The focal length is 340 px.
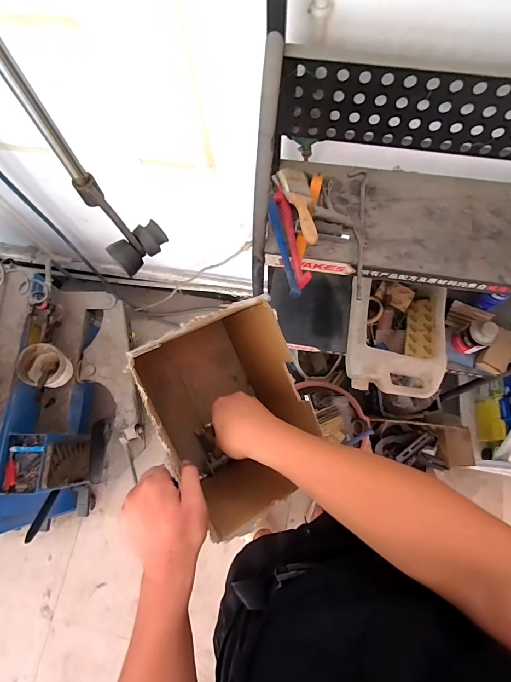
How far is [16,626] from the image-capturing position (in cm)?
114.5

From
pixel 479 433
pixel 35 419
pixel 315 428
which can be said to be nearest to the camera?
pixel 315 428

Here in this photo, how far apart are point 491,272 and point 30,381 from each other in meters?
1.139

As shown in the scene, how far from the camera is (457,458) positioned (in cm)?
115.1

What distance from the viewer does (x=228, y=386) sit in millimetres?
627

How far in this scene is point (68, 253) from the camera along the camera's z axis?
134.2 cm

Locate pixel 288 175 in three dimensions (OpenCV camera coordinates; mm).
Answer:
(59, -302, 624)

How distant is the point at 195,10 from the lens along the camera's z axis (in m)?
0.569

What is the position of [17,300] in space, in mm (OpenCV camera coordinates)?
(-702, -118, 1008)

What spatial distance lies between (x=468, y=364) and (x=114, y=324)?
105.9cm

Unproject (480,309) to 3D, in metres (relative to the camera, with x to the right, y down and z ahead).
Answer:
(0.572, -0.080, 0.872)

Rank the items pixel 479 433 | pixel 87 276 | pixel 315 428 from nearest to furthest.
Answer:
pixel 315 428, pixel 479 433, pixel 87 276

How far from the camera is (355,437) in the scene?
1.001 m

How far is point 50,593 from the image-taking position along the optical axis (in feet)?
3.898

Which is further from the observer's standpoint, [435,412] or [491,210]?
[435,412]

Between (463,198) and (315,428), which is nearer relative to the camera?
(315,428)

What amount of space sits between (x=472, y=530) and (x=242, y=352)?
15.71 inches

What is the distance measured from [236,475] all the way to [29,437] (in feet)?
2.336

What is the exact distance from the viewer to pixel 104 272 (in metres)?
1.353

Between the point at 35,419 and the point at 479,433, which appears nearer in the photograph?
the point at 35,419

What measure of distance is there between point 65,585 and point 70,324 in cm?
92.1

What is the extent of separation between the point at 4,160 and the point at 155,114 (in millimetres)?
493

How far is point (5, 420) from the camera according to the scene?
920mm
